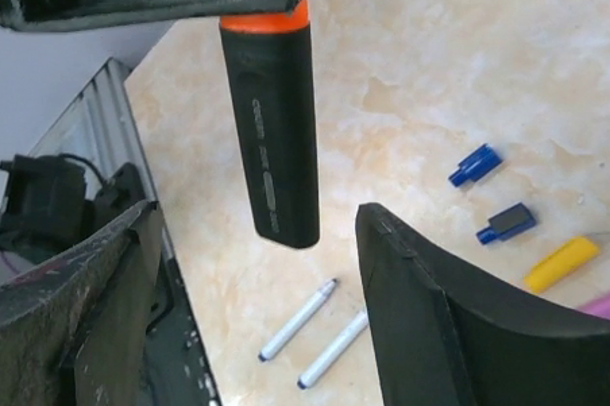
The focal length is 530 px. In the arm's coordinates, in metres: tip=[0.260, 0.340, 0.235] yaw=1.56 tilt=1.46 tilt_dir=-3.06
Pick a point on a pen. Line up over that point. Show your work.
Pen: at (324, 292)
Spot straight below the gripper: (302, 233)
Gap right in the image ≈ -0.117 m (as if seen from straight overhead; perspective puts the point's pixel right of the landing spot)
Gap up in the image ≈ 0.046 m (as if seen from straight overhead; perspective puts the point's pixel below the landing spot)
Image right, in the arm's axes = (cos(yaw), sin(yaw)) = (cos(1.56), sin(1.56)) = (0.011, 1.000)
Image up, in the arm's axes = (-sin(yaw), cos(yaw)) = (-1.000, 0.011)
Move = gap right · image right + gap up · image up = -0.117 · (0.011, 1.000) + 0.046 · (-1.000, 0.011) = (-0.047, -0.116) m
Goal = tip + move = (0.260, 0.340) + (-0.047, -0.116) = (0.213, 0.224) m
Distance to move = √((-0.047)² + (-0.116)²) = 0.125 m
Lined up before moving (within 0.02 m)? 0.125 ≥ 0.02, so no
